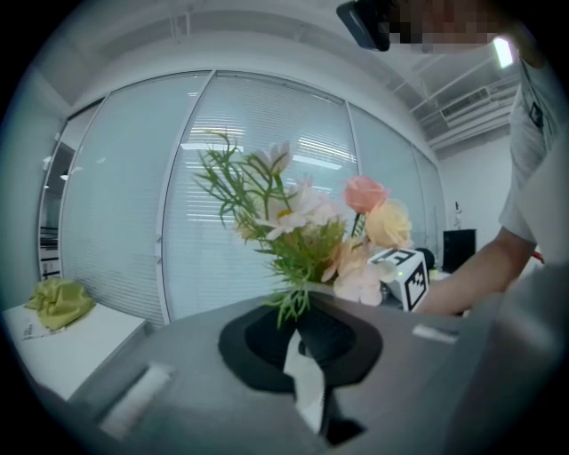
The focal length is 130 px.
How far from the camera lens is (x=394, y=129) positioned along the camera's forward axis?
105.7 cm

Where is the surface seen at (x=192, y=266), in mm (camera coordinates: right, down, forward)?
(-442, 187, 527)

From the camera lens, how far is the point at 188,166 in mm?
539

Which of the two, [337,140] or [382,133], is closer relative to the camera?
[337,140]

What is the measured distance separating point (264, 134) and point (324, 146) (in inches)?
14.86

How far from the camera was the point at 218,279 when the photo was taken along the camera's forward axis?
0.560 meters

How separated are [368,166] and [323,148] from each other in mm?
398

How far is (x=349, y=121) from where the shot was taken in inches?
33.90

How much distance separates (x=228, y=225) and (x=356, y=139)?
3.511ft

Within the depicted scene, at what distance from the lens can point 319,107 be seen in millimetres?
794

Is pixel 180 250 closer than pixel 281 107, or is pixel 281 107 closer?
pixel 180 250

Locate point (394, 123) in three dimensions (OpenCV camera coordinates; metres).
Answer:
(1.221, -1.178, 1.075)

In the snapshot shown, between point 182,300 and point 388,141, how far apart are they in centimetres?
197.9

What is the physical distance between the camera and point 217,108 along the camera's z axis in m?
0.586

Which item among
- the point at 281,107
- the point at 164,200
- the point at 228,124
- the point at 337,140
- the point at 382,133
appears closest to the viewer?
the point at 164,200

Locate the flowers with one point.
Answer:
[311, 232]

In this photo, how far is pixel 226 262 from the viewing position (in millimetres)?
577

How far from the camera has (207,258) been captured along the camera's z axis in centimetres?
55.2
